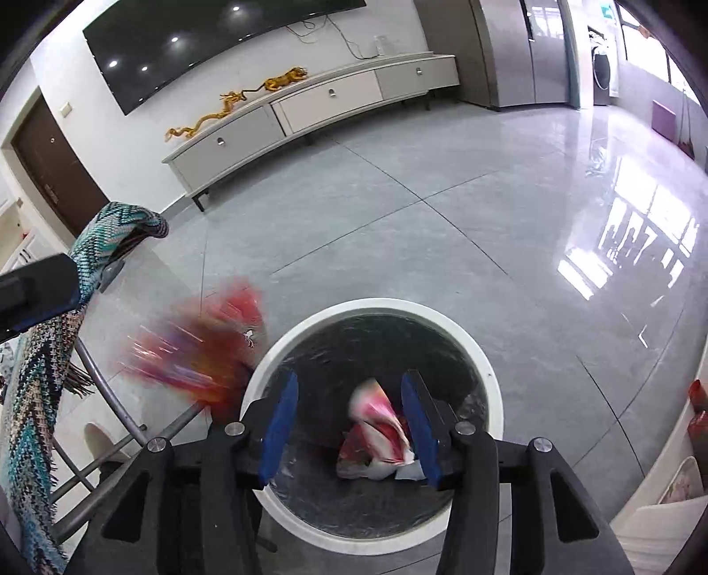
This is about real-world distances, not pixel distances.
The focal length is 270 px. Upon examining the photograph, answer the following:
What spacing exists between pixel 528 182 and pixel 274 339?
96.9cm

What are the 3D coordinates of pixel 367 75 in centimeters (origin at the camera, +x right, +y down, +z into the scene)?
(9.9, -127.2, 108.3)

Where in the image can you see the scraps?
[376, 424]

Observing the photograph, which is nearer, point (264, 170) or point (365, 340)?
point (365, 340)

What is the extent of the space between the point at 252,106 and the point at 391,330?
4.534 ft

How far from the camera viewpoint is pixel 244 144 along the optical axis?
1.17 metres

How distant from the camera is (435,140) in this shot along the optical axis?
1.04 m

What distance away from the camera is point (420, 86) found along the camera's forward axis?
119.0 centimetres

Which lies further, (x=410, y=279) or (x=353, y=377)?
(x=410, y=279)

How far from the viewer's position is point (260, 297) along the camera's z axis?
75.0 centimetres

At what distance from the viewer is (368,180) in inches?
37.48

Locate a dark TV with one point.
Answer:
[199, 48]

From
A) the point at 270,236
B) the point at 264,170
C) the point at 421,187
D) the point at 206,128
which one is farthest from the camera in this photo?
the point at 264,170

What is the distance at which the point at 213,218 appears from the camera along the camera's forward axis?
1205mm

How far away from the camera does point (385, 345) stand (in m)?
0.32

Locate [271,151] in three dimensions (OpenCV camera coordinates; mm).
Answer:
(-469, -936, 1390)

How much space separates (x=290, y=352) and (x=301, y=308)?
38.9 centimetres

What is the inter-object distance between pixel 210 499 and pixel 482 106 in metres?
2.00

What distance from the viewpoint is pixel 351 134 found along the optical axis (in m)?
1.32
